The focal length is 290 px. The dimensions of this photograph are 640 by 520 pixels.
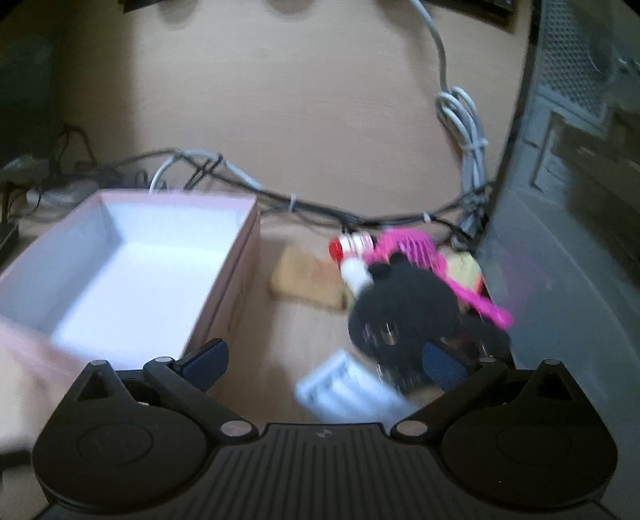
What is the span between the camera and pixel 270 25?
0.25m

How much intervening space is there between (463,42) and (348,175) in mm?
213

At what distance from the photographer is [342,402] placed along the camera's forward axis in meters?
0.18

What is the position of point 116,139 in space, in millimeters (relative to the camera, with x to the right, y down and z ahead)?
(-313, -194, 338)

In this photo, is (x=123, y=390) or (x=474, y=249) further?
(x=474, y=249)

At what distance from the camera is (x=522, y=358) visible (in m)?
0.17

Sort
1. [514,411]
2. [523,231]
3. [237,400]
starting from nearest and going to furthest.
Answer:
1. [514,411]
2. [237,400]
3. [523,231]

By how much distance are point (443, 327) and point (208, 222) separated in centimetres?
22.0

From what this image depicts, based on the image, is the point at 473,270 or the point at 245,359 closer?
the point at 245,359

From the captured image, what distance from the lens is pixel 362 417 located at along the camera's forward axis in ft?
0.57

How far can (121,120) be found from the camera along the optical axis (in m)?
0.32

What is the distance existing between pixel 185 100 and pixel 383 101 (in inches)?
9.48

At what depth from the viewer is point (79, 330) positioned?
188 millimetres

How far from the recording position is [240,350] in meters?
0.21

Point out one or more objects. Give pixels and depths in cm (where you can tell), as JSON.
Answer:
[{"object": "red cap", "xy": [335, 250], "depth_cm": 30.3}, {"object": "grey computer case", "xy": [580, 200]}]

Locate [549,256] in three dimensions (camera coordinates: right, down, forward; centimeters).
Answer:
(15.5, -0.8, 16.4)

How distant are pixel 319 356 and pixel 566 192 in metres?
0.28

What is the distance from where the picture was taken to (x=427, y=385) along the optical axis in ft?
0.64
